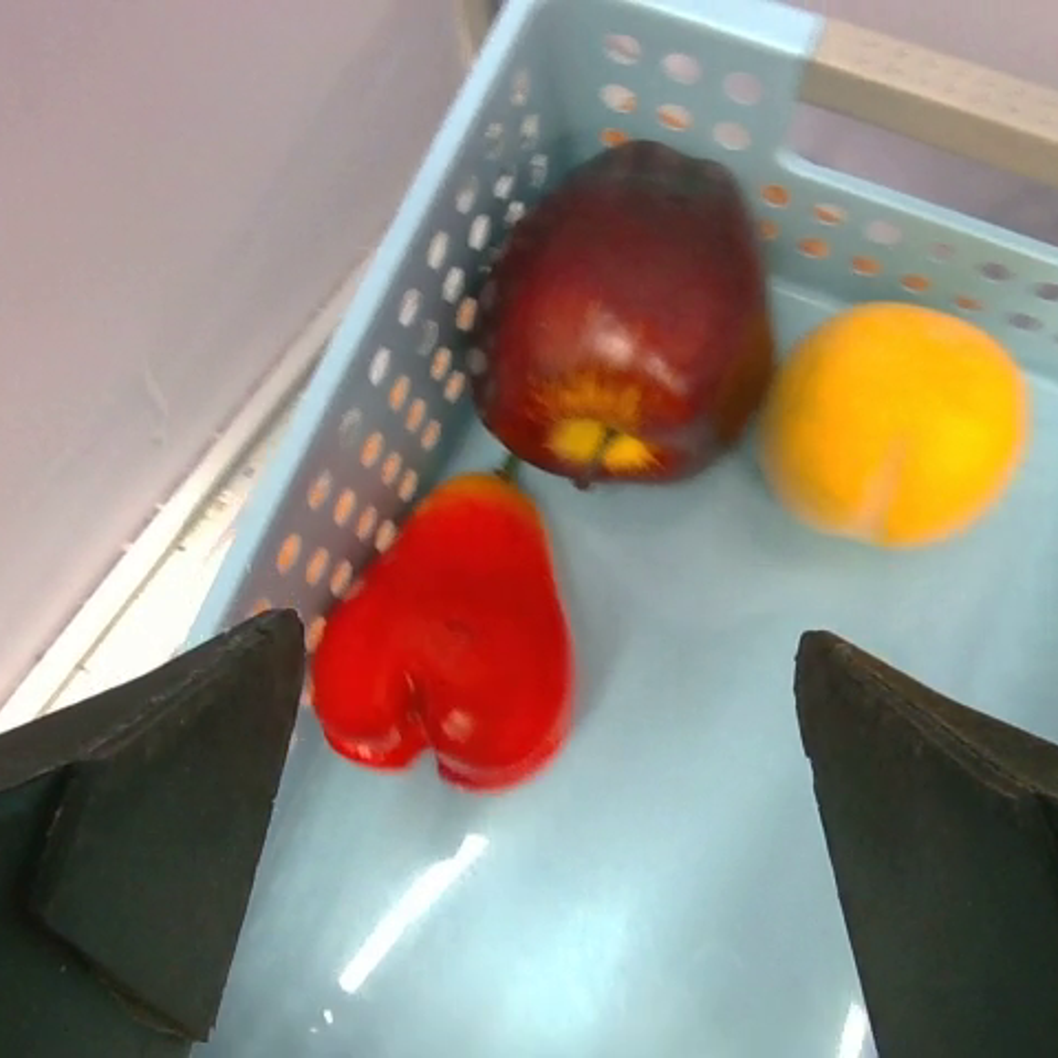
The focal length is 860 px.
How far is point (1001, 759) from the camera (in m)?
0.090
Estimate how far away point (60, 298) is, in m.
0.210
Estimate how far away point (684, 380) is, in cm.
18.2
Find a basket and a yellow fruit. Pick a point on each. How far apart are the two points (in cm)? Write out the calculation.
Basket: pixel (635, 902), depth ≈ 22.8 cm
Yellow fruit: pixel (895, 419), depth ≈ 18.6 cm
Offset in the image plane ≈ 13.3 cm
Depth offset = 22.8 − 18.6 = 4.2 cm
Distance = √(offset in the image plane² + depth offset²) = √(13.3² + 4.2²) = 13.9 cm
